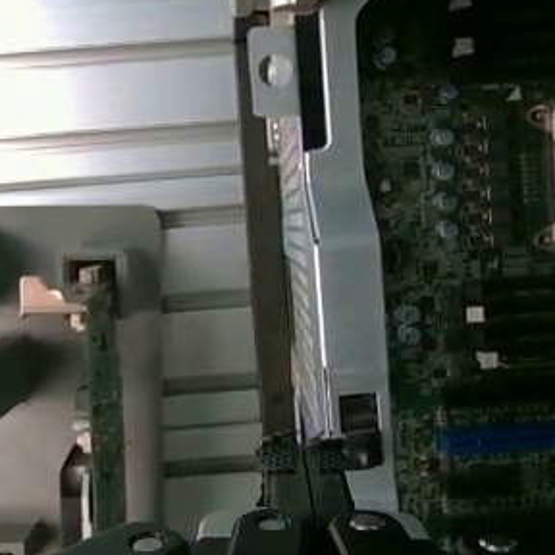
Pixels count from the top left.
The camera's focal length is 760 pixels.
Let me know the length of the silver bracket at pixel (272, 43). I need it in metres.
0.025m.

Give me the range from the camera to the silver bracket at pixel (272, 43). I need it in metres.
0.205m.

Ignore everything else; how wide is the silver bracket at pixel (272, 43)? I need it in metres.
0.013m.

